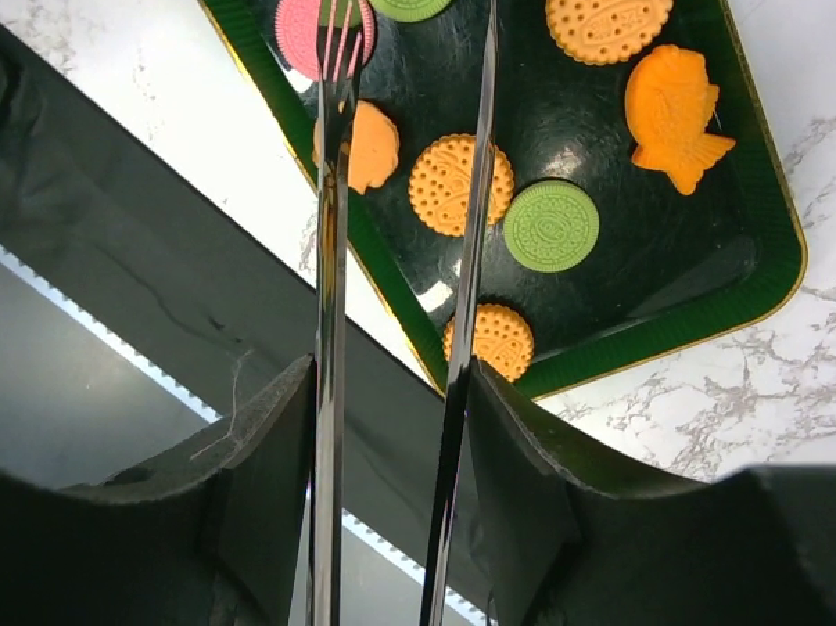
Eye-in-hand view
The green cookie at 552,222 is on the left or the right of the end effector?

right

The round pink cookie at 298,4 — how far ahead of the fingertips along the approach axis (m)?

0.170 m

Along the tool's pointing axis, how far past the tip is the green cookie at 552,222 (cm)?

11.1 cm

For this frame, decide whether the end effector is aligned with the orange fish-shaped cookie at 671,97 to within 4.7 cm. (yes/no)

no

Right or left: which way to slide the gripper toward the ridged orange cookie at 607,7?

right

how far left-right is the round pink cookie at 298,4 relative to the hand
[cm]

4.0 cm left

